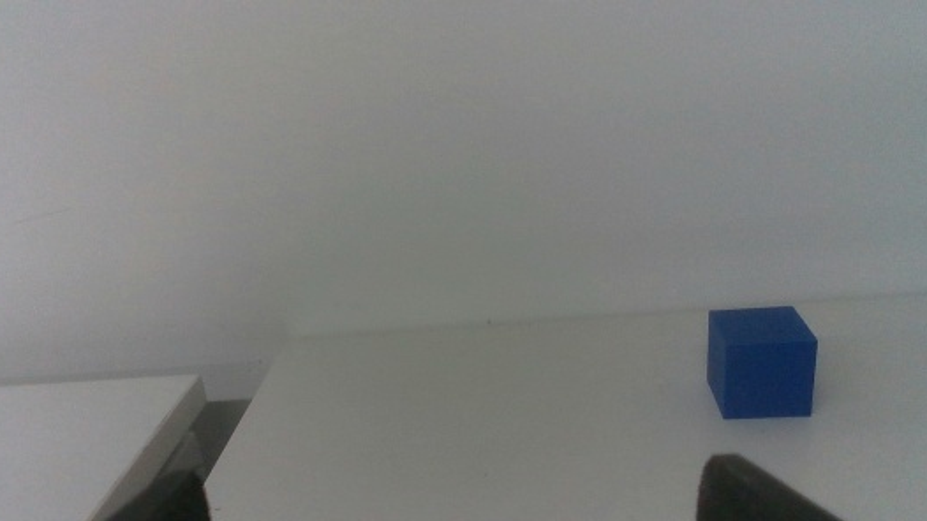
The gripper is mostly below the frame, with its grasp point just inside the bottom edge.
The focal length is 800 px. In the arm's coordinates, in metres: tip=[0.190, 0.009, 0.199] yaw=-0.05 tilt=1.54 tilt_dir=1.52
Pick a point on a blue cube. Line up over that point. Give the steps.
Blue cube: at (763, 340)
Spot straight below the gripper: below the picture
Offset right in the picture ≈ 0.180 m
Offset up in the picture ≈ 0.321 m
Picture right, in the arm's axes = (cos(yaw), sin(yaw)) = (cos(-0.05), sin(-0.05)) = (0.999, -0.050)
Picture up, in the arm's axes = (-sin(yaw), cos(yaw)) = (0.050, 0.999)
Move = offset right · picture right + offset up · picture up = 0.180 · (0.999, -0.050) + 0.321 · (0.050, 0.999) = (0.196, 0.312) m
Goal = tip + move = (0.190, 0.009) + (0.196, 0.312) = (0.386, 0.321) m
Length of the move = √(0.196² + 0.312²) = 0.368 m
Lined up to begin with (within 0.02 m)? 0.368 ≥ 0.02, so no
